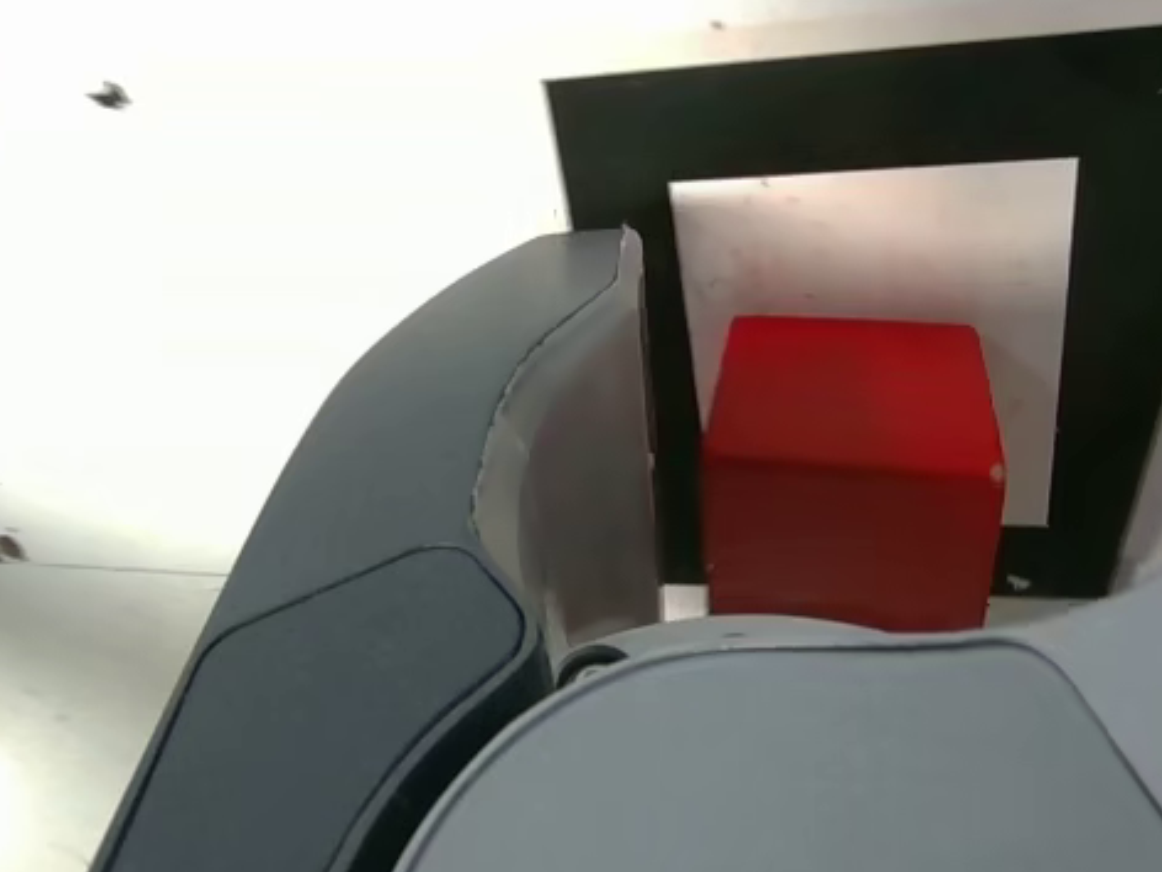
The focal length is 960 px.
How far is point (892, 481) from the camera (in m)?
0.126
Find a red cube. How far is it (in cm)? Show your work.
Pixel: (850, 456)
Opposite edges: (705, 466), (1003, 481)
Apparent size = sqrt((1003 - 705)^2 + (481 - 466)^2) = 298 px
True size ≈ 3.9 cm
Distance = focal length * true size / apparent size = 960 * 3.9 / 298 = 12.6 cm
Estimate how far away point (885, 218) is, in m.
0.151
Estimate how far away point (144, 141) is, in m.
0.172
